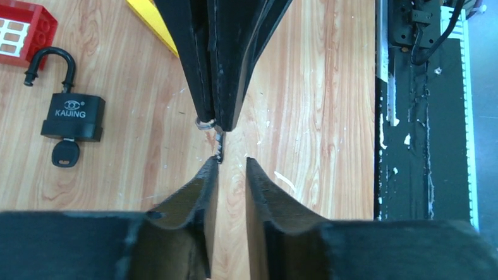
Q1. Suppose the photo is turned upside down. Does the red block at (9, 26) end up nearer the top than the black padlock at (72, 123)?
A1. no

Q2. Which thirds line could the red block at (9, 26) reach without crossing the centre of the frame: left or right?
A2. left

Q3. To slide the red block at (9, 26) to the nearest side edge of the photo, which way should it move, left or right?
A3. left

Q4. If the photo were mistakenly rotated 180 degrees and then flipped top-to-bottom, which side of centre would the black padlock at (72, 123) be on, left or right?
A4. right

